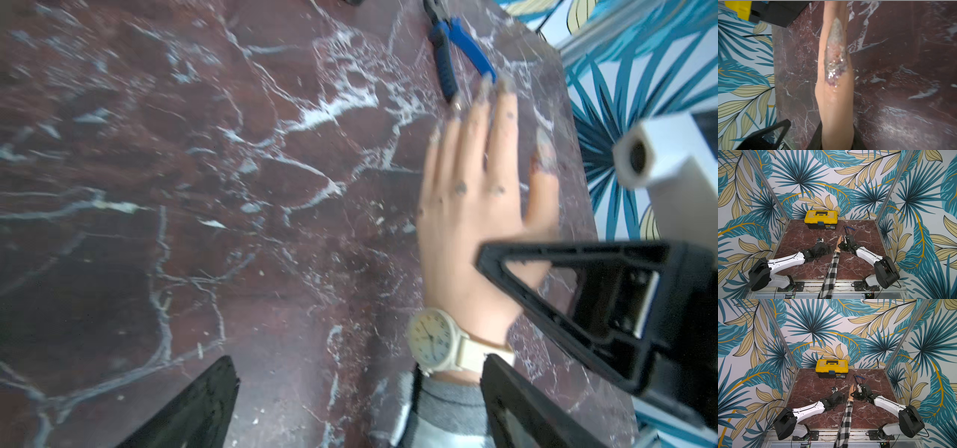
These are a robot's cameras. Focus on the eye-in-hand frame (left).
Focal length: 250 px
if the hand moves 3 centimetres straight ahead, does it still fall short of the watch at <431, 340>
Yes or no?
yes
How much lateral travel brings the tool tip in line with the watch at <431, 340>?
right by 4.7 centimetres
